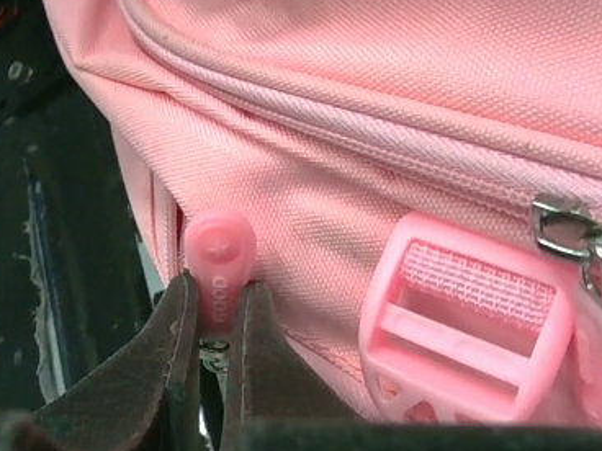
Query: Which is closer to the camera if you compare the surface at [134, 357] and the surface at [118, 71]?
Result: The surface at [134, 357]
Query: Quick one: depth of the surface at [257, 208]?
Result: 5.8 inches
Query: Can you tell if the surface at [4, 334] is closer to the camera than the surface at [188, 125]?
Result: No
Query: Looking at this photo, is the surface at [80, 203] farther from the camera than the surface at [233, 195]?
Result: Yes
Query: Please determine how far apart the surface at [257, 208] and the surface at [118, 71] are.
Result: 2.2 inches
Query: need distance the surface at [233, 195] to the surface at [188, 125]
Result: 0.8 inches
